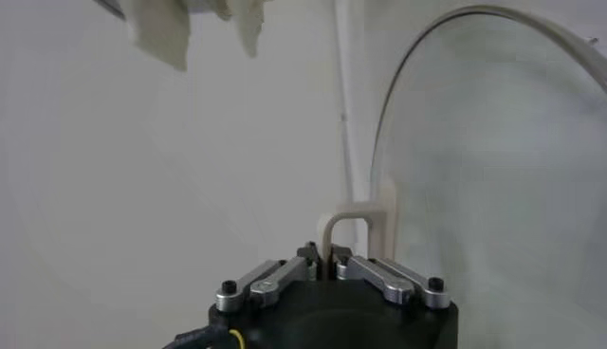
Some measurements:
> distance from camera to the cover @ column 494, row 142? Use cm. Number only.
16.5
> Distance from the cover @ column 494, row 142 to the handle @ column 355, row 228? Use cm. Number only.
40.7
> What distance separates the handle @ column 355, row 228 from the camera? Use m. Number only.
0.557
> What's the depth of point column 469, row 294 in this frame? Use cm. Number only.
20.6
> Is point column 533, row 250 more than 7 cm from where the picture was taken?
Yep
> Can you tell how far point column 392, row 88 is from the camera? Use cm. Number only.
30.0
